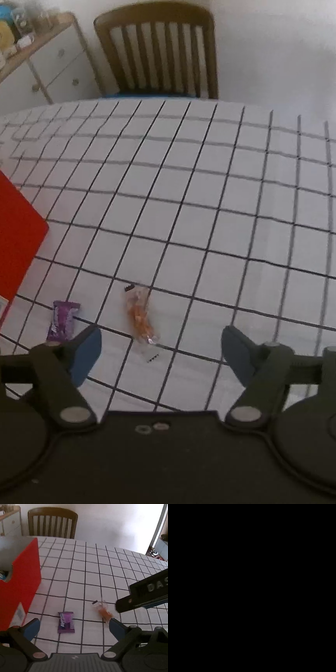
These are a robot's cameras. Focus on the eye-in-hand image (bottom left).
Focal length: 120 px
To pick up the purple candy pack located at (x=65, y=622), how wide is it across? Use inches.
Approximately 0.9 inches

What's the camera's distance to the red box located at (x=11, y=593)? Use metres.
Approximately 0.138 metres

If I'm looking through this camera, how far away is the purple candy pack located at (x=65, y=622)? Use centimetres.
Approximately 19.2 centimetres

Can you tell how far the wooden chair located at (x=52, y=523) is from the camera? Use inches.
Approximately 34.4 inches

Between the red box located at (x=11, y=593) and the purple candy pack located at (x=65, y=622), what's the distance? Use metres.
Approximately 0.098 metres

